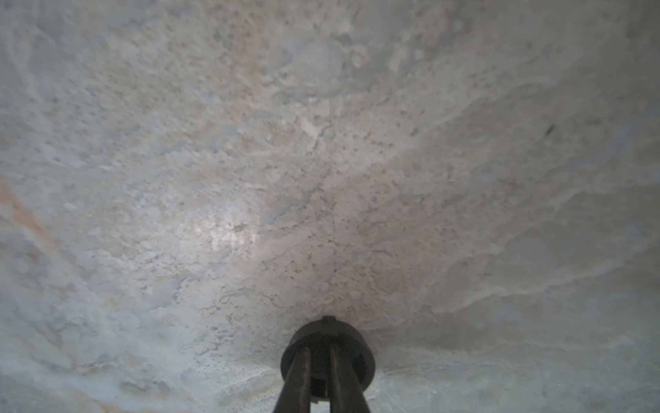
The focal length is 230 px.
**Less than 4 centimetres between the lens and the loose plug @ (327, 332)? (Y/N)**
N.

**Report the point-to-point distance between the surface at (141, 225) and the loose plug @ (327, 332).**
7.6 centimetres.

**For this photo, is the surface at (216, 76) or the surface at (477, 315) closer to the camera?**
The surface at (216, 76).

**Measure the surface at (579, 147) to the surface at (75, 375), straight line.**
21.3 centimetres.

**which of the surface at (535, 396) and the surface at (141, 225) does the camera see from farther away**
The surface at (535, 396).

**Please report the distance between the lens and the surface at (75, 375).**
10.5 centimetres.

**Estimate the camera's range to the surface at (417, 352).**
9.8 centimetres.

